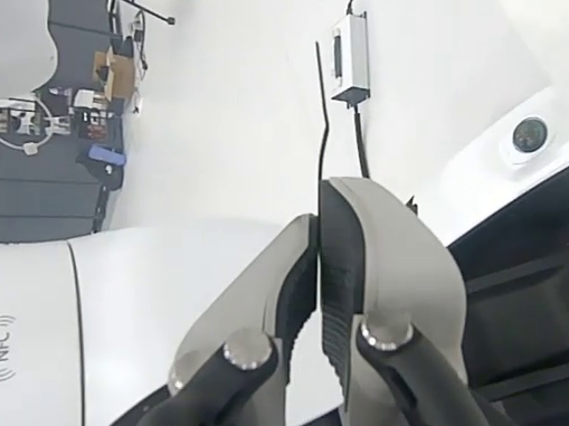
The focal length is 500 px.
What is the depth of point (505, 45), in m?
1.15
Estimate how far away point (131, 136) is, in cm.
450.7
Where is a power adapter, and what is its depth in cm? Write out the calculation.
Position in the image: (348, 56)
Edge pixels: (351, 13), (351, 107)
Span in the image = 107 - 13 = 94 px
True span ≈ 29.3 cm
Distance from the camera = focal length * true span / span in the image = 500 * 29.3 / 94 = 155.9 cm
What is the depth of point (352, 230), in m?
0.11
